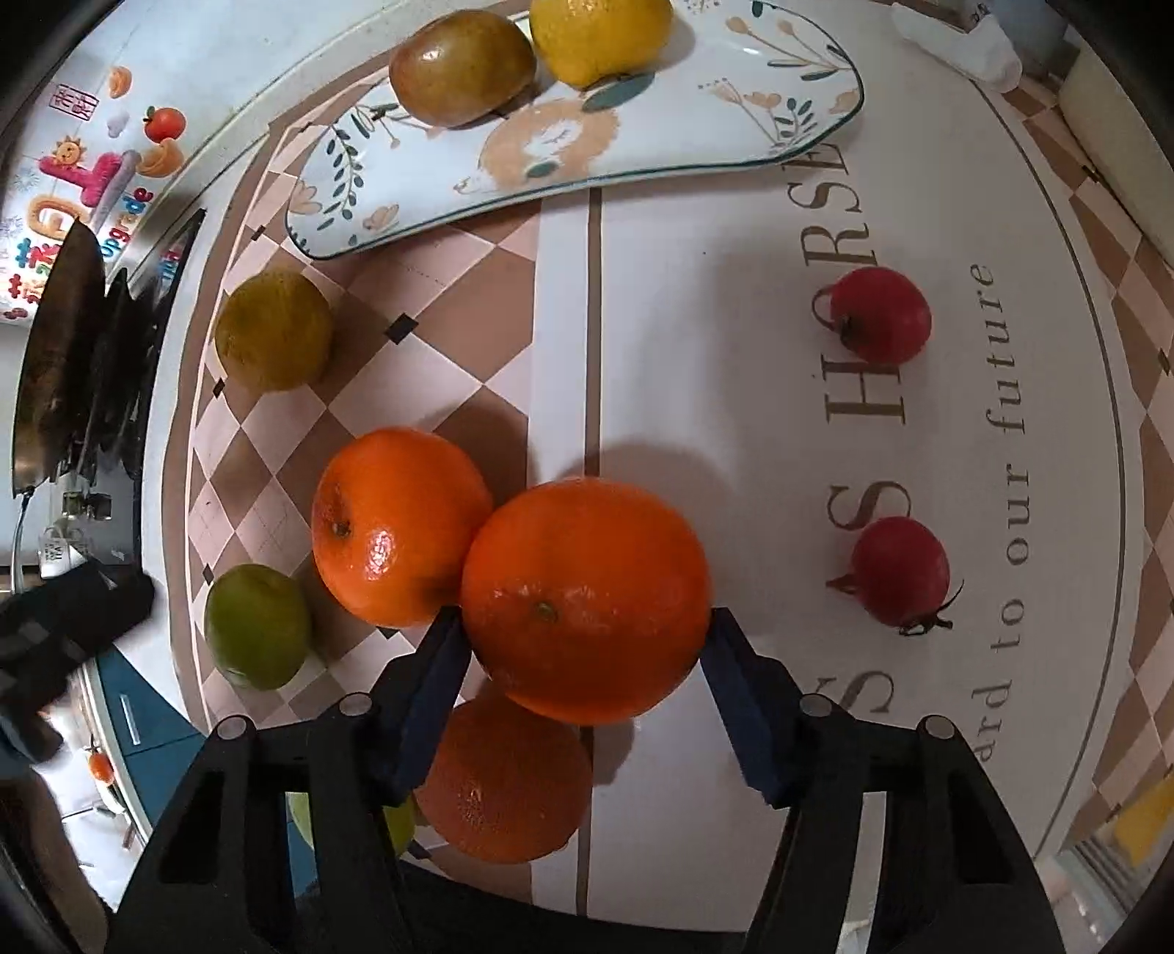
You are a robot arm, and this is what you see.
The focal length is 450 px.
What width must the gripper clear to close on the large orange at (585, 584), in mm? Answer: 58 mm.
the large orange at (585, 584) vs the floral plate at (376, 157), which is further away Answer: The floral plate.
